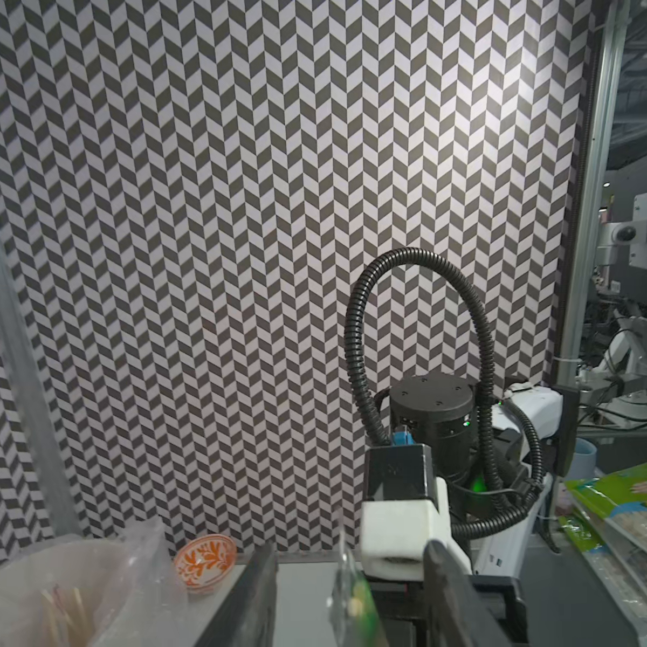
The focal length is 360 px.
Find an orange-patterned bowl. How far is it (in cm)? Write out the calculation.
Pixel: (204, 562)
Edges: (193, 539), (221, 580)
Span in pixels = √((221 - 193)² + (580 - 539)²) = 50 px
Physical span ≈ 9.3 cm
Distance = focal length × physical span / span in pixels = 360 × 9.3 / 50 = 67.0 cm
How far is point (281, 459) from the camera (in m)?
0.728
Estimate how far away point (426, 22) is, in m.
0.525
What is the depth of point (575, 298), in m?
0.609
